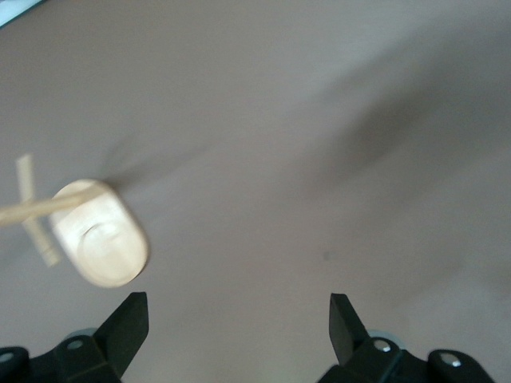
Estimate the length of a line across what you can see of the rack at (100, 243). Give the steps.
Physical size ≈ 22.9 cm
Opposite edges: (20, 202), (148, 252)
Size in pixels = √((148 - 20)² + (252 - 202)²) = 137 px
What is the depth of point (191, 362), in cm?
63.7
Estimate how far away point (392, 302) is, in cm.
63.4
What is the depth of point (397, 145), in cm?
60.1
